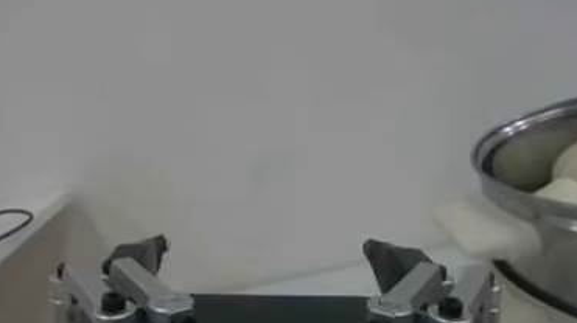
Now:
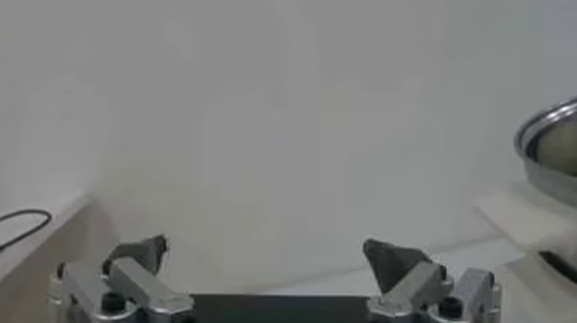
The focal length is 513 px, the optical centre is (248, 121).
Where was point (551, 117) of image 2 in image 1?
[506, 131]
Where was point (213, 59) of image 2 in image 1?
[194, 65]
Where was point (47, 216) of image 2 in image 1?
[29, 216]
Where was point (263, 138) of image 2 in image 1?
[242, 142]
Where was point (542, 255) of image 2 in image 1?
[494, 262]
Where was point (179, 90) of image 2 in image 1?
[161, 94]
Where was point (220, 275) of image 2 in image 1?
[198, 274]
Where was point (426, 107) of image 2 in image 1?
[399, 115]
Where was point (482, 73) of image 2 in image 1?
[453, 83]
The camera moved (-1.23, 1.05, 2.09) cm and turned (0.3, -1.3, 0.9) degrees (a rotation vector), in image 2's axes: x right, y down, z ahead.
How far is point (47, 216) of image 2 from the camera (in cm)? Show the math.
In image 1: (29, 216)
Lens distortion: small
Corrected for the turn = (29, 216) rotated by (-0.3, 1.3, -0.9) degrees = (44, 221)
Disparity in y = 221 − 216 = 5 px, too small to triangulate
Estimated depth ≈ 60.9 cm
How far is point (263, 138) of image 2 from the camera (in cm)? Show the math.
In image 1: (242, 142)
Lens distortion: small
Corrected for the turn = (242, 142) rotated by (-0.3, 1.3, -0.9) degrees = (254, 145)
Disparity in x = 254 − 263 = -9 px, too small to triangulate
Estimated depth ≈ 69.9 cm
